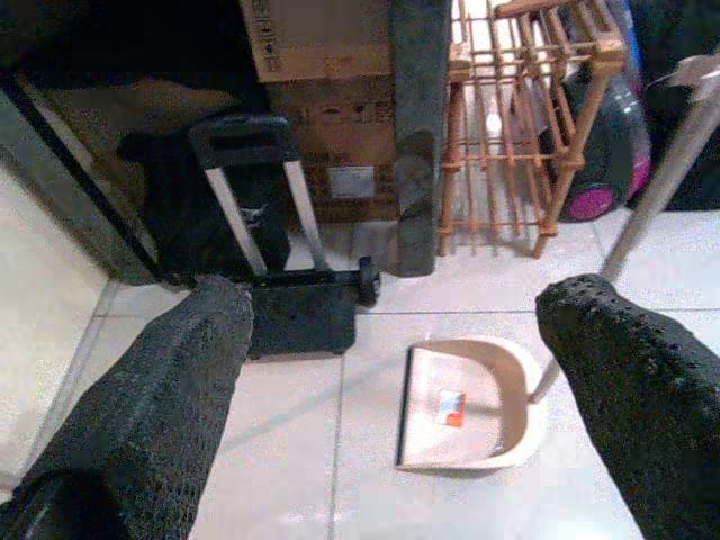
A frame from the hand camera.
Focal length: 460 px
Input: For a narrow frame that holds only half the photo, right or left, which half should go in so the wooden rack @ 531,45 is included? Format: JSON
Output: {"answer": "right"}
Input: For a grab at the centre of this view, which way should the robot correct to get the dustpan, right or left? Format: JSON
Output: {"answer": "right"}
